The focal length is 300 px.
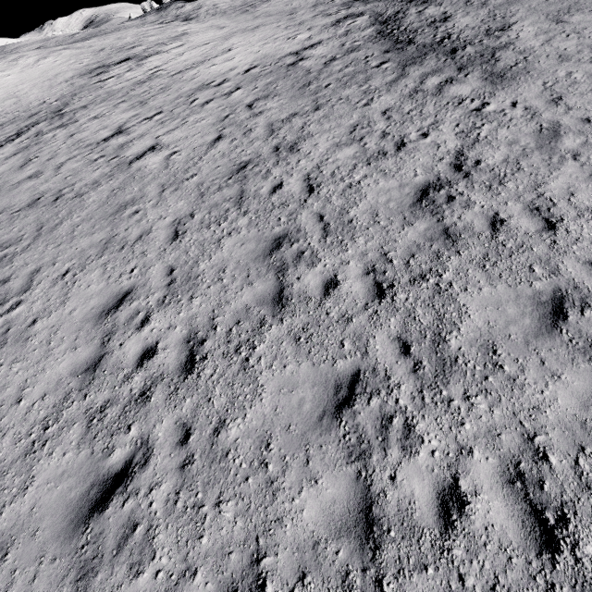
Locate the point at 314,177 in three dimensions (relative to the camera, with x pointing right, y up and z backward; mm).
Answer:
(579, 3627, -9031)

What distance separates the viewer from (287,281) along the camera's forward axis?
6.76 metres

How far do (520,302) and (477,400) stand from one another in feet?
7.19

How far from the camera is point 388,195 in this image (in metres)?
7.98

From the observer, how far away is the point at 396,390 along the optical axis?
4.93 m

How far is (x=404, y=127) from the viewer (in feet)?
32.5

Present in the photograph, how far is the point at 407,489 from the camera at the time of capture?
410cm

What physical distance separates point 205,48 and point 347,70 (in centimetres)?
1280

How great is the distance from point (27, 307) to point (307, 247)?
7.33m

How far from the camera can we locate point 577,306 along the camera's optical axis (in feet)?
17.4

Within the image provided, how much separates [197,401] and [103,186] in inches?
374

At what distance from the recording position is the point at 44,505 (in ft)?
15.5

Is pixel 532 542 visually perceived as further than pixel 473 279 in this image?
No

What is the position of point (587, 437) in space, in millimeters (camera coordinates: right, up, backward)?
(4094, -1979, -4152)

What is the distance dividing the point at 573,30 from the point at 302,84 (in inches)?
446

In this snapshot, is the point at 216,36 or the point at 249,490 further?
the point at 216,36

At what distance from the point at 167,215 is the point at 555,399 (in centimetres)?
994

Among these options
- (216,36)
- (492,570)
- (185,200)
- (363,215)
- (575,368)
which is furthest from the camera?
(216,36)

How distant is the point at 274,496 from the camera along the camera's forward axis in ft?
14.1

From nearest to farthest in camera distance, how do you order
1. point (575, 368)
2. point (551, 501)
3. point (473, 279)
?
point (551, 501) → point (575, 368) → point (473, 279)

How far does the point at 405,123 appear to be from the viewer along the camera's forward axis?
1004cm

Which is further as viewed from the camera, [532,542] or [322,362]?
[322,362]

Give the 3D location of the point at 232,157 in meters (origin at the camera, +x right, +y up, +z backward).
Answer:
(-2.25, 4.91, -10.52)
